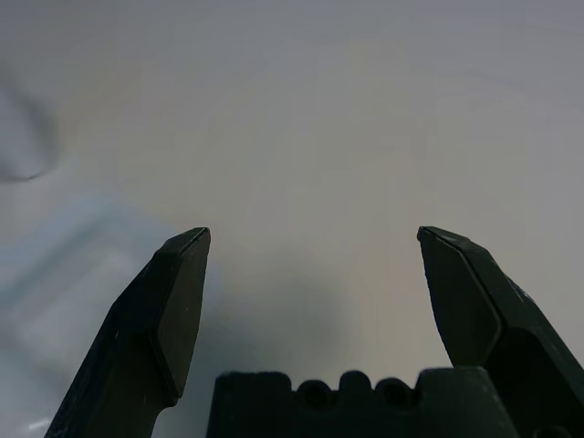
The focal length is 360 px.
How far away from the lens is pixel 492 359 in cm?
8.1

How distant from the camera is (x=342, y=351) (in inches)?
8.16

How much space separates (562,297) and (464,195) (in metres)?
0.097

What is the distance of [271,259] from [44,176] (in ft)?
0.768

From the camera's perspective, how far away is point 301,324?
22.0 cm

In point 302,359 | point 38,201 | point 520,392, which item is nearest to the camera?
point 520,392

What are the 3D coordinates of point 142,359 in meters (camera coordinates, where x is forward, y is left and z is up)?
(0.079, 0.031, -0.031)

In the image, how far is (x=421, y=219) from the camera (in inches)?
10.68

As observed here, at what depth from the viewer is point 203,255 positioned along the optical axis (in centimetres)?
11.9

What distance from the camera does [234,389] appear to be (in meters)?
0.060

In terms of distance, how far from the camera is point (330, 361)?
20.4cm

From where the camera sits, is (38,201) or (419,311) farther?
(38,201)

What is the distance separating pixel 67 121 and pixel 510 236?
43.8cm

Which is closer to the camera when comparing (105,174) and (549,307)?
(549,307)

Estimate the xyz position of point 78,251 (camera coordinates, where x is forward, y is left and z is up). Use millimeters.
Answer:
(268, 154, -24)

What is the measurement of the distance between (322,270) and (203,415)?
112 mm

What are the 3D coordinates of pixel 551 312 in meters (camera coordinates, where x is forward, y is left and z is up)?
(0.216, -0.164, -0.057)

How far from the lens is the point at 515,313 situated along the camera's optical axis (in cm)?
7.8

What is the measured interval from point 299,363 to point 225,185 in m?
0.162

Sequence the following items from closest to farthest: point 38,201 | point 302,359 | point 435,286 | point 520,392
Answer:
point 520,392, point 435,286, point 302,359, point 38,201

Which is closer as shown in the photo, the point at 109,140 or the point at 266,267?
the point at 266,267

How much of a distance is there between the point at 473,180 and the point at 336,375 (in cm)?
20.0

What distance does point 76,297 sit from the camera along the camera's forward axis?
0.241 m
